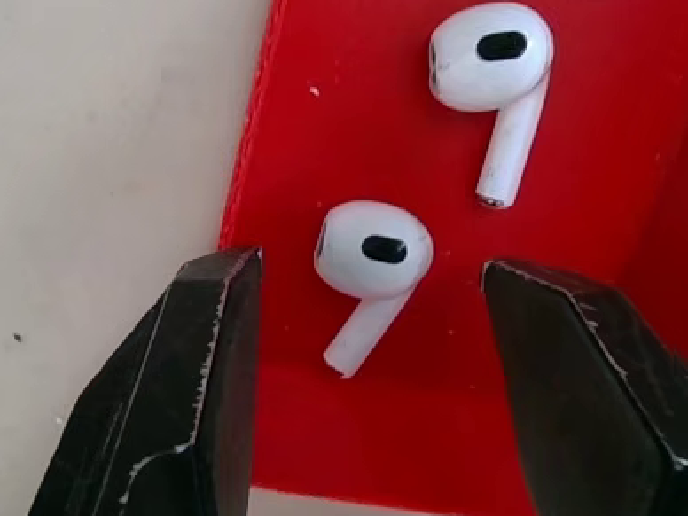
What's the camera's distance to the spot at pixel (568, 128)?
Answer:
Around 113 millimetres
How much distance lies between the spot at pixel (7, 107) and the earbuds @ (373, 258), point to point?
Answer:
Around 60 millimetres
How far apart are the spot at pixel (609, 103) and the spot at pixel (642, 403) in real space, point to point?
Answer:
Around 60 millimetres
Under 56 millimetres from the camera, the earbuds @ (373, 258)? True or false?
Answer:
False
From the camera, how far is the spot at pixel (642, 403)?
Answer:
Around 68 millimetres
Compute the depth of the spot at pixel (554, 117) in camera coordinates.
Answer:
Around 112 millimetres
What's the 3D distance the spot at pixel (568, 128) to the spot at pixel (582, 38)?
Answer:
Around 14 millimetres
